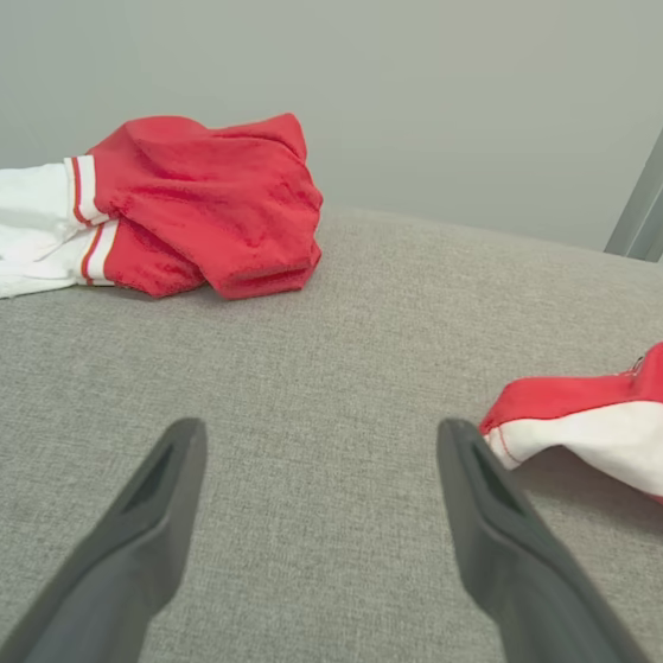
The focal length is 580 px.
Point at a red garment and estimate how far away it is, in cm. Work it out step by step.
Position in the image: (195, 196)
Edge pixels: (73, 209), (320, 205)
Apparent span = √((320 − 73)² + (209 − 205)²) = 247 px
Actual span ≈ 13.1 cm
Depth = focal length × actual span ÷ apparent span = 580 × 13.1 ÷ 247 = 30.8 cm
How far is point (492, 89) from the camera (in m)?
0.643
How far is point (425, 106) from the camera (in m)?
0.663
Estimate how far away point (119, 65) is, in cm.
67.0
